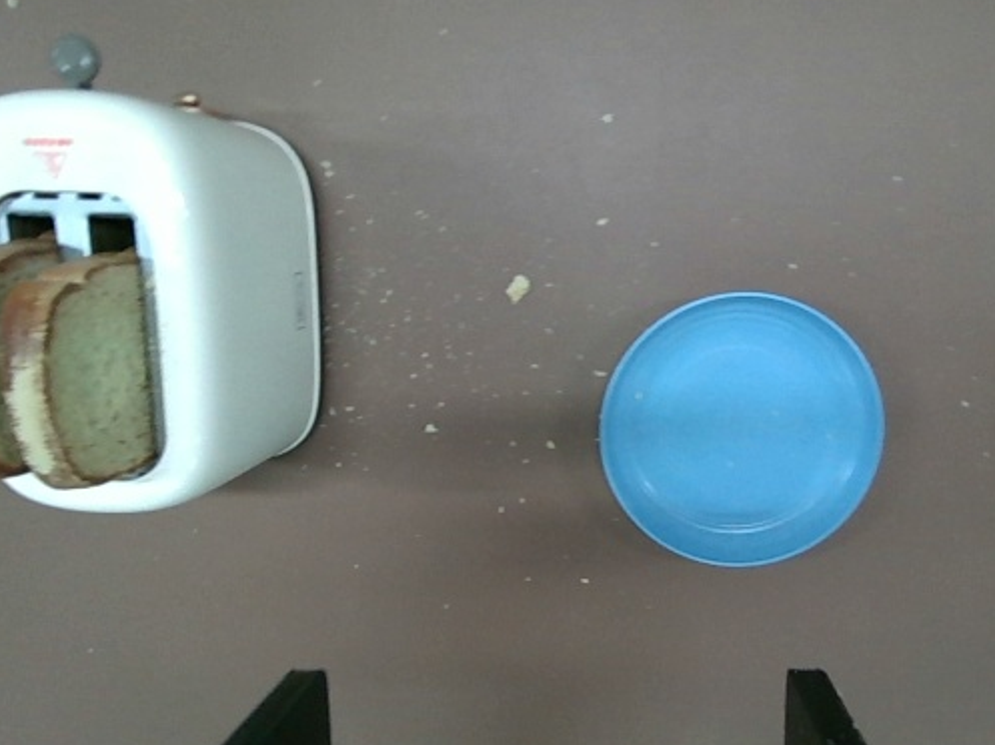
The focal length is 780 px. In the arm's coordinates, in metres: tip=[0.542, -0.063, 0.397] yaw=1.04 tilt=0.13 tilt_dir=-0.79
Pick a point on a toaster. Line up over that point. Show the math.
Toaster: pixel (235, 295)
Where the gripper would land: (613, 357)
Offset right in the image: about -0.205 m
Offset up in the image: about 0.061 m
Image right, in the arm's axes = (cos(yaw), sin(yaw)) = (cos(1.04), sin(1.04)) = (0.506, 0.862)
Image up, in the arm's axes = (-sin(yaw), cos(yaw)) = (-0.862, 0.506)
Move = offset right * image right + offset up * image up = -0.205 * (0.506, 0.862) + 0.061 * (-0.862, 0.506) = (-0.156, -0.146) m
New position = tip + move = (0.542, -0.063) + (-0.156, -0.146) = (0.386, -0.209) m
Distance to move = sqrt((-0.156)^2 + (-0.146)^2) = 0.214 m
Lined up before moving (within 0.02 m)? 0.214 >= 0.02, so no
